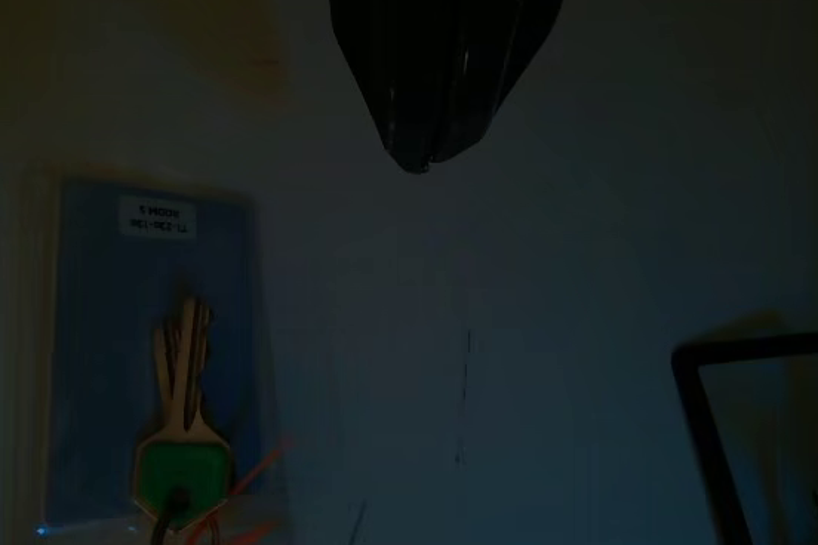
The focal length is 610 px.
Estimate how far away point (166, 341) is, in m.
0.156
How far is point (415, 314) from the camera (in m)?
0.189
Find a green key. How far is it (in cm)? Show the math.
Pixel: (187, 456)
Edge pixels: (176, 529), (199, 301)
Size in the image = √((199 - 176)² + (529 - 301)²) = 229 px
Actual size ≈ 5.5 cm
Distance from the camera = focal length · actual size / size in the image = 610 · 5.5 / 229 = 14.7 cm
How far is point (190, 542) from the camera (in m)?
0.143
